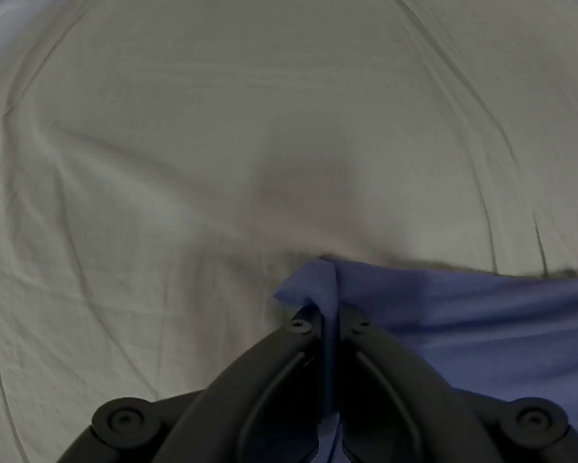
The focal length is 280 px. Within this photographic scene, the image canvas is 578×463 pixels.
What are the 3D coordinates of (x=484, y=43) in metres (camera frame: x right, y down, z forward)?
(0.176, -0.166, 0.171)

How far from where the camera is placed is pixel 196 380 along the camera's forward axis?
0.110 meters

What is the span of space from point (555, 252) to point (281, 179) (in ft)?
0.512

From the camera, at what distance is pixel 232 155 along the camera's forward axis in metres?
0.145

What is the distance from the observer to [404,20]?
18.7 cm

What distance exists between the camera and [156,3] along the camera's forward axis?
0.244 m

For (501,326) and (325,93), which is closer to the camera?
(501,326)

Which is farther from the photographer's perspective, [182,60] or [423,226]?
[182,60]

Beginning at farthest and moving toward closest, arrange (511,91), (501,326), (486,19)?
(486,19)
(511,91)
(501,326)

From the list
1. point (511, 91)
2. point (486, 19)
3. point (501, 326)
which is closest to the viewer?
point (501, 326)

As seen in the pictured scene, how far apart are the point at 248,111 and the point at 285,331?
0.124 meters

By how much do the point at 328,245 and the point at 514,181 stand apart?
4.49 inches

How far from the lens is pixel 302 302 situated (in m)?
0.112

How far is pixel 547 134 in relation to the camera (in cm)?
13.1

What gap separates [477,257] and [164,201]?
0.522 feet

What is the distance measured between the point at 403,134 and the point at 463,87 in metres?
0.073

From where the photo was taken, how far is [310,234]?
127 mm

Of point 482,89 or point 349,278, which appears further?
point 482,89

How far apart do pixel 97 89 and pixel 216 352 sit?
0.730 ft

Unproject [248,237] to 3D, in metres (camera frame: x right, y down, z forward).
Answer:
(-0.019, 0.003, 0.129)

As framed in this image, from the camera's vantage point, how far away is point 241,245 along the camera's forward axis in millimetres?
128

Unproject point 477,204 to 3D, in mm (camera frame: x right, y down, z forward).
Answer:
(96, -11, 122)

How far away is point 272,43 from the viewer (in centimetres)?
18.1
